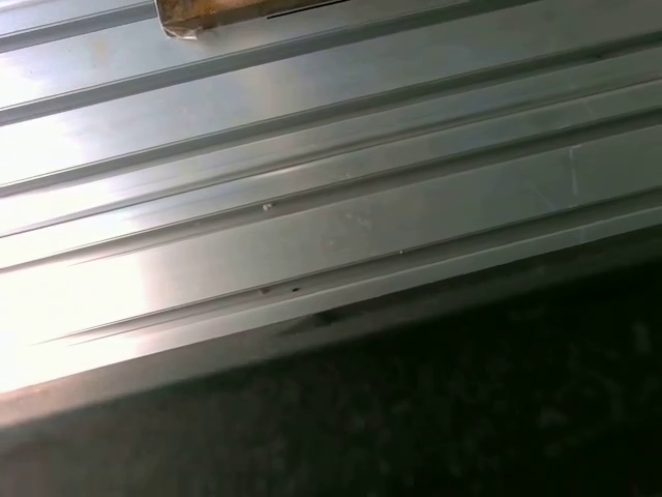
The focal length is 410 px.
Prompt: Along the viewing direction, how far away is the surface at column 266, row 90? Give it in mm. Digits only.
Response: 208

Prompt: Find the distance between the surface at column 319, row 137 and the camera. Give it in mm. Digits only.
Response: 206

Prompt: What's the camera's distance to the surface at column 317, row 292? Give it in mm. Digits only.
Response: 202

